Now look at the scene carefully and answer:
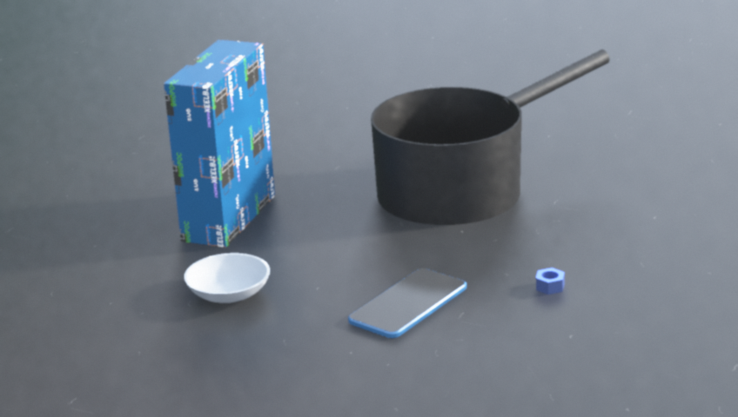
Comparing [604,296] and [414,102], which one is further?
[414,102]

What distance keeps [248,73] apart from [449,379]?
0.539m

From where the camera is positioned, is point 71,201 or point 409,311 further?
point 71,201

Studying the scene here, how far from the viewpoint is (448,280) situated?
2035mm

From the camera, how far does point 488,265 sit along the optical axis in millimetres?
2082

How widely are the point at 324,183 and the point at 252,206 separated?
13.7cm

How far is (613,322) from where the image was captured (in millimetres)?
1940

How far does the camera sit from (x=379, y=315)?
1.964 metres

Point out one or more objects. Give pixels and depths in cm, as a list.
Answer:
- bowl [227, 277]: 207.4 cm
- nut [550, 281]: 200.2 cm

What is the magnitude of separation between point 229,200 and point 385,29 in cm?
80.2

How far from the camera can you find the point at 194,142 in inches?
82.91

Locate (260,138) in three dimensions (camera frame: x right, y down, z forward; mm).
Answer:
(-143, -93, 2224)

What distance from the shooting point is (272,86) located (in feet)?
8.721

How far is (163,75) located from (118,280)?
0.703 m

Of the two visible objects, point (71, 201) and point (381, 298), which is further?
point (71, 201)

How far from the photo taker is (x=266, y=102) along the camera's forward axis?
2.229 meters

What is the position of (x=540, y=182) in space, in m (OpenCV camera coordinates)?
(0.234, -0.035, 2.290)

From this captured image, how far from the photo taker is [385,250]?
2131 millimetres
